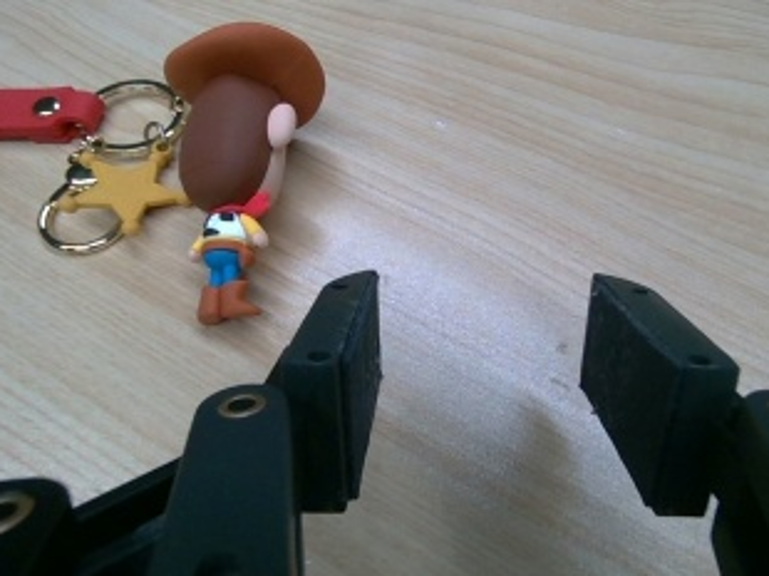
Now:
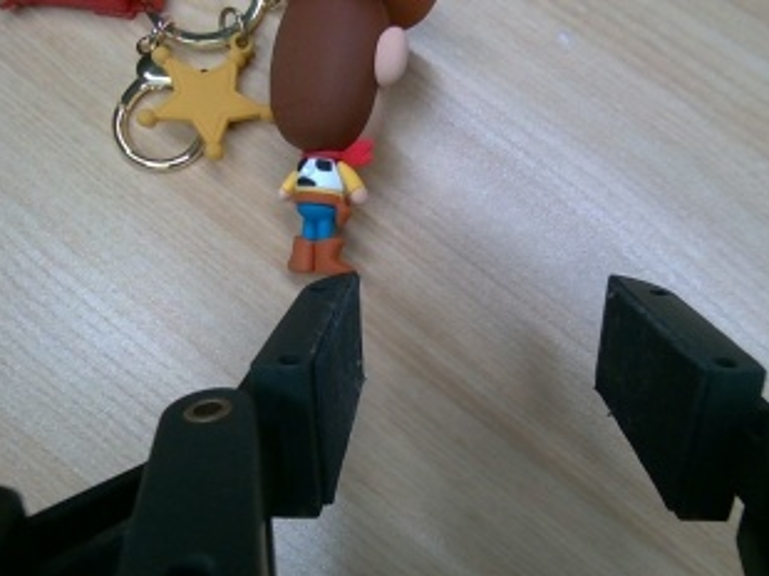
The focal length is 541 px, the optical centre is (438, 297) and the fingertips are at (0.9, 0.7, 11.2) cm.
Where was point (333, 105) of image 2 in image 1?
[233, 164]
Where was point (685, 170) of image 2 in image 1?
[558, 205]
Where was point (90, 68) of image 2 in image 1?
[24, 181]
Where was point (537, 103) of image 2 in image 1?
[422, 170]
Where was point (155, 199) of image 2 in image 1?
[72, 278]
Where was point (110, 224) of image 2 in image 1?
[25, 304]
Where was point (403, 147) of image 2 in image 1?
[307, 214]
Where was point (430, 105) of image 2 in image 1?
[330, 181]
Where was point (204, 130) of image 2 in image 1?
[123, 211]
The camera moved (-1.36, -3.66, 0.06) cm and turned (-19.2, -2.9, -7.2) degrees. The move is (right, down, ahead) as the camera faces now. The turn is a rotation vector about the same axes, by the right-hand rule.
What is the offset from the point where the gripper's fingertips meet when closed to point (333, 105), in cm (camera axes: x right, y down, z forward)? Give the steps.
Same point in image 1: (233, 164)
Lens distortion: small
With the camera's turn undone = (233, 164) rotated by (19.2, 2.9, 7.2) degrees = (266, -78)
Parallax in y = -78 - 105 = -183 px
Pixels from centre = -78 - 297 = -375 px
Depth = (focal length × move down - pixels from centre × move ahead) / parallax = (541 × (-3.66) - (-375) × 0.06) / (-183) = (-1980.06 - (-22.5)) / (-183) = -1957.56 / (-183) = 10.7 cm
Right of the camera = (x - centre x) × depth / focal length = (333 - 438) × 10.7 / 541 = -2.1 cm
Down from the camera = (y - centre y) × depth / focal length = (105 - 297) × 10.7 / 541 = -3.8 cm
From the fingertips = (right, down, depth) - fingertips = (-2.1, -3.8, 10.7) - (0.9, 0.7, 11.2) = (-3.0, -4.5, -0.5) cm
Between the fingers? no
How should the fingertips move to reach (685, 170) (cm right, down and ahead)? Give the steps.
Same point in image 1: (558, 205)
Lens distortion: small
With the camera's turn undone = (558, 205) rotated by (19.2, 2.9, 7.2) degrees = (628, 18)
Parallax in y = 18 - 170 = -152 px
Pixels from centre = 18 - 297 = -279 px
Depth = (focal length × move down - pixels from centre × move ahead) / parallax = (541 × (-3.66) - (-279) × 0.06) / (-152) = (-1980.06 - (-16.74)) / (-152) = -1963.32 / (-152) = 12.9 cm
Right of the camera = (x - centre x) × depth / focal length = (685 - 438) × 12.9 / 541 = 5.9 cm
Down from the camera = (y - centre y) × depth / focal length = (170 - 297) × 12.9 / 541 = -3.0 cm
From the fingertips = (right, down, depth) - fingertips = (5.9, -3.0, 12.9) - (0.9, 0.7, 11.2) = (5.0, -3.7, 1.7) cm
Between the fingers? no
